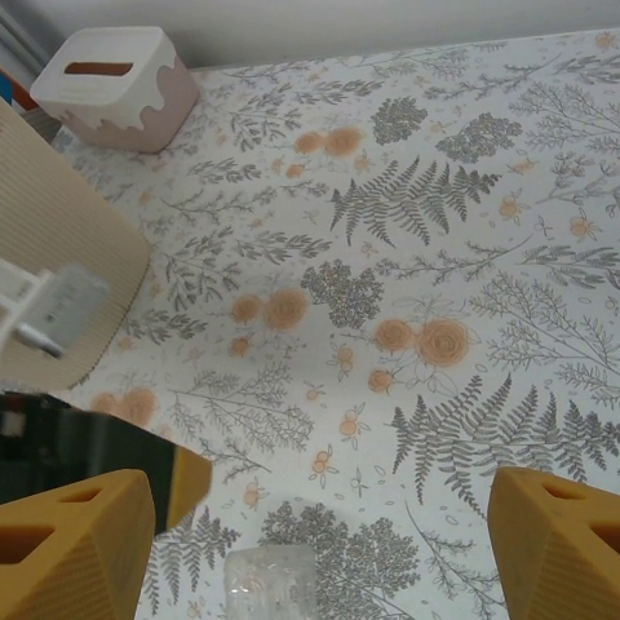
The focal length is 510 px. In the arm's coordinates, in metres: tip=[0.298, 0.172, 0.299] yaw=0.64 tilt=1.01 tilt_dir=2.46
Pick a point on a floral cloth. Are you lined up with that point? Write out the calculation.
Floral cloth: at (441, 268)
Where the gripper would land if it went straight down: (484, 559)
Gap right in the image ~ -0.001 m
Gap up in the image ~ 0.220 m
Image right, in the arm's axes = (cos(yaw), sin(yaw)) = (cos(0.64), sin(0.64)) = (0.802, 0.597)
Image up, in the arm's axes = (-sin(yaw), cos(yaw)) = (-0.597, 0.802)
Move = gap right * image right + gap up * image up = -0.001 * (0.802, 0.597) + 0.220 * (-0.597, 0.802) = (-0.132, 0.176) m
Target = tip + move = (0.298, 0.172) + (-0.132, 0.176) = (0.166, 0.348) m
Distance to move = sqrt((-0.132)**2 + 0.176**2) = 0.220 m
Lined up (within 0.02 m)? 0.220 >= 0.02, so no
